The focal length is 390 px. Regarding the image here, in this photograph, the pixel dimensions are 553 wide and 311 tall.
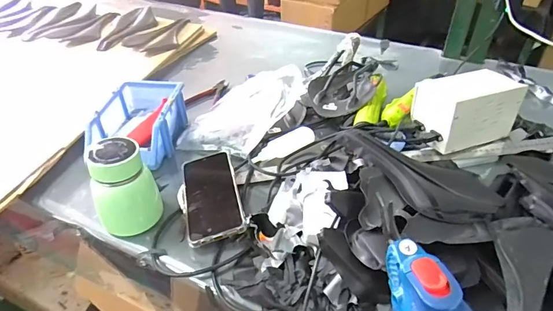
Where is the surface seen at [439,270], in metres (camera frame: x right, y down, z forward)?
(0.091, 0.064, 0.216)

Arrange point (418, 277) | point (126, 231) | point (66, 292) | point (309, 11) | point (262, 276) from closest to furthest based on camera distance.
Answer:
point (418, 277) → point (262, 276) → point (126, 231) → point (66, 292) → point (309, 11)

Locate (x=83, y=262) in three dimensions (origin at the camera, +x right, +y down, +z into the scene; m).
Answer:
(-0.446, 0.246, 0.896)

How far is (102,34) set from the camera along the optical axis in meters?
1.027

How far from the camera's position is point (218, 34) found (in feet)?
3.555

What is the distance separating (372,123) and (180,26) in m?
0.640

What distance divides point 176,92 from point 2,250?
1.078m

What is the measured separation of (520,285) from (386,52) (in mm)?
681

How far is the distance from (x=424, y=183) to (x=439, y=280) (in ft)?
1.057

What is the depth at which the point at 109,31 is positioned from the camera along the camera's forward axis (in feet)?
3.386

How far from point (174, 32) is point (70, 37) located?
0.891ft

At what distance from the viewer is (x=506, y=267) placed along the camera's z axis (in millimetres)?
434

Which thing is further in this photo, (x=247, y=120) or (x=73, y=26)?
(x=73, y=26)

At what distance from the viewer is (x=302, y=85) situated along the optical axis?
799 millimetres

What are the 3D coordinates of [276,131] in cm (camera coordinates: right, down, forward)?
(0.1, -4.4, 71.2)

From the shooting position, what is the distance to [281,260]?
19.04 inches

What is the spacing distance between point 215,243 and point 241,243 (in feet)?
0.112

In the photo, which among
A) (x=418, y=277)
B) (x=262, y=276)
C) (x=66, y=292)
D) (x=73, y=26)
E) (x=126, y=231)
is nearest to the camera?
(x=418, y=277)

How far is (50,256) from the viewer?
4.308ft

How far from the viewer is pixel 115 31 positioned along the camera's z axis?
1023 mm

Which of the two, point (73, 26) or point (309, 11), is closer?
point (73, 26)

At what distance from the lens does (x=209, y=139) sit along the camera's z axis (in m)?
0.654

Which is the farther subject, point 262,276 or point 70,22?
point 70,22
